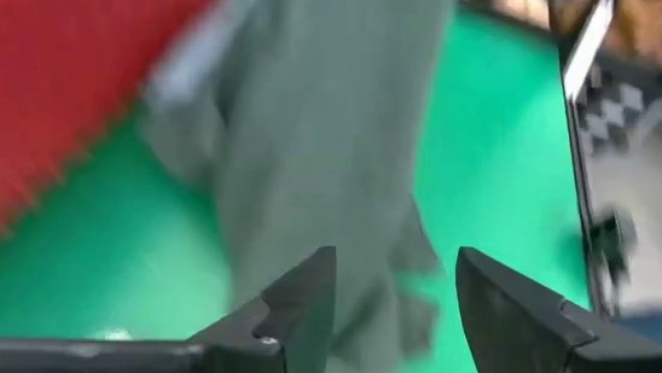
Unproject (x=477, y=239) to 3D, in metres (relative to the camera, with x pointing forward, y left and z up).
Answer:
(0.449, -0.172, -0.062)

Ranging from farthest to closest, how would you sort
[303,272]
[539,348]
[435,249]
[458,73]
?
[458,73], [435,249], [303,272], [539,348]

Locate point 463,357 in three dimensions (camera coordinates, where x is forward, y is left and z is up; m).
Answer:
(0.370, -0.129, -0.168)

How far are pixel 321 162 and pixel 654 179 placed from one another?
80.77 inches

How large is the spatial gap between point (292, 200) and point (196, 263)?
0.111m

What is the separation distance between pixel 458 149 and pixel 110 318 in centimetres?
43.6

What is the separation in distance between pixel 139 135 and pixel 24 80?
153mm

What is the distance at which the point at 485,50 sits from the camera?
0.665m

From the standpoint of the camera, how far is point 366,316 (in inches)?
13.83

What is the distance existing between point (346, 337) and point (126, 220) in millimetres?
235

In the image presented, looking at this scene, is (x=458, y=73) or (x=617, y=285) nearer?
(x=617, y=285)

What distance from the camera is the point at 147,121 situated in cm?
43.7

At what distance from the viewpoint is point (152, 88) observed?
0.434 metres

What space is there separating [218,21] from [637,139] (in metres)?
2.183

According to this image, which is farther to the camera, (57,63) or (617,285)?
(617,285)

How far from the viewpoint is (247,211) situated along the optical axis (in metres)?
0.364

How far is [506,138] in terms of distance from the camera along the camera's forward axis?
555 mm

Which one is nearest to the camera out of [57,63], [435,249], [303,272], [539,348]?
[539,348]

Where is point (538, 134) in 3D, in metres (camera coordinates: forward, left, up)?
(0.573, -0.312, 0.078)

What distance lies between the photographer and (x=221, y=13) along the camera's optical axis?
487 mm

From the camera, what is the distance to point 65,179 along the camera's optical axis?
1.280ft

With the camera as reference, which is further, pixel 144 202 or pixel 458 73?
pixel 458 73

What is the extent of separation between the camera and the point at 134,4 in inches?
14.05
